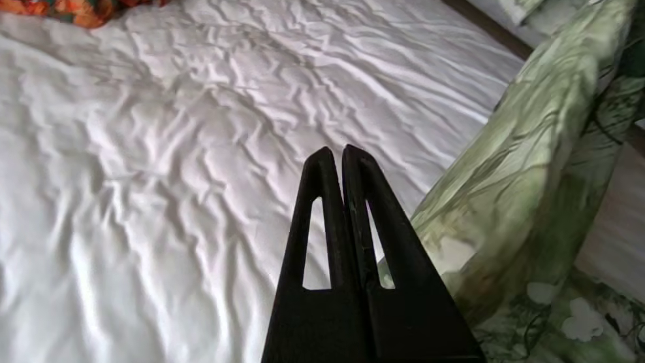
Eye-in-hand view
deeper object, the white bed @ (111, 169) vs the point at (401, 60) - the point at (401, 60)
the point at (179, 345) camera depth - 41.0 centimetres
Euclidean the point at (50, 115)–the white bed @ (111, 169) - 14.3 centimetres
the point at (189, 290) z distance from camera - 44.9 centimetres
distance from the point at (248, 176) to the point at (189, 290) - 17.9 centimetres
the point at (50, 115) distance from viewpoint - 57.8 centimetres
